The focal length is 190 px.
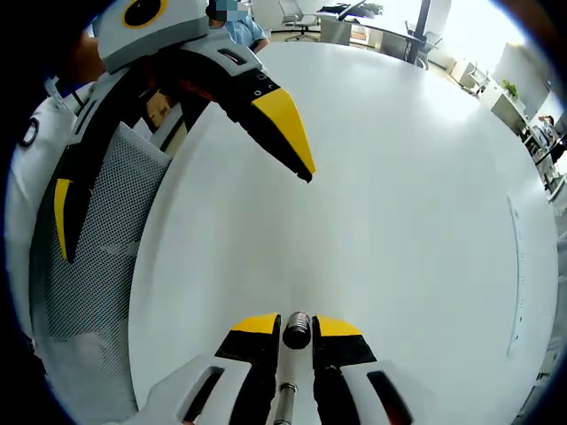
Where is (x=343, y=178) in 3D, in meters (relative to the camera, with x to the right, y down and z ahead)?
(0.054, -0.050, 0.184)

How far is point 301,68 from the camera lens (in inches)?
10.73

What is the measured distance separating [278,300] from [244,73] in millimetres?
165

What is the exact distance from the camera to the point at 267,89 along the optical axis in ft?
0.247

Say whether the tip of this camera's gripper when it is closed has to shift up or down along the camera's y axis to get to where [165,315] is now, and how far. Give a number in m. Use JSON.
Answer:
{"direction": "down", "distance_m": 0.030}

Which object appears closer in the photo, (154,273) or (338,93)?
(154,273)

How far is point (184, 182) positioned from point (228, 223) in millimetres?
84

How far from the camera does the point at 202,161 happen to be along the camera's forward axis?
202 mm

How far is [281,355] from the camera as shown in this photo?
0.135 meters

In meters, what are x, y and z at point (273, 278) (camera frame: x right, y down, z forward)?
(-0.015, 0.044, 0.157)

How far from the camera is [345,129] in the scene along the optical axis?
20.8cm

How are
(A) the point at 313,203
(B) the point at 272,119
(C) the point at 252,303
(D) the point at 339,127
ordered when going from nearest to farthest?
(B) the point at 272,119
(C) the point at 252,303
(A) the point at 313,203
(D) the point at 339,127

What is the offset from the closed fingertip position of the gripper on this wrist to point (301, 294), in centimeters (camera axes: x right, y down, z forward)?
(0.5, -0.5, 2.6)

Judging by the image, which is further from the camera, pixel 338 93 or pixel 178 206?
pixel 338 93

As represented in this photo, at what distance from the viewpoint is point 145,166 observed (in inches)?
7.27

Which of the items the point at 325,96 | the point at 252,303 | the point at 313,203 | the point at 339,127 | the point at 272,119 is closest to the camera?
the point at 272,119

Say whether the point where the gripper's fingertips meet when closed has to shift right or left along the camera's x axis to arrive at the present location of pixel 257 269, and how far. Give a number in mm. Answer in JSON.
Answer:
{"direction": "left", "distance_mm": 34}

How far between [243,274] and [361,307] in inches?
4.27

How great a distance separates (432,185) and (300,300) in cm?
20.2

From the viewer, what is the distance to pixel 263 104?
7.4 centimetres

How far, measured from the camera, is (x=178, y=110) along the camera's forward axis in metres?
1.190

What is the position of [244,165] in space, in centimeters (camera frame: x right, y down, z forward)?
(-5.1, -6.8, 19.5)

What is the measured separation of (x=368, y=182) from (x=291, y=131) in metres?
0.131

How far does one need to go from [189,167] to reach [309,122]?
162mm

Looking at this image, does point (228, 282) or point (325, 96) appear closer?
point (228, 282)

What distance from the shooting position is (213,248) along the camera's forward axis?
0.167 meters

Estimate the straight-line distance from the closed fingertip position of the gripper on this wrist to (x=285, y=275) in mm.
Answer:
38
